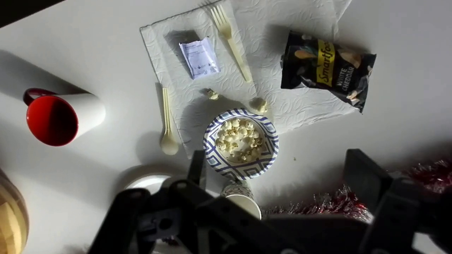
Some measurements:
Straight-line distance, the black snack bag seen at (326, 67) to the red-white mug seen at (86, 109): 43.8 centimetres.
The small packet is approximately 5.8 centimetres in width.
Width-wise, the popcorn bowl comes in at 14.8 centimetres.
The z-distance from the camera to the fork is 50.5 centimetres.
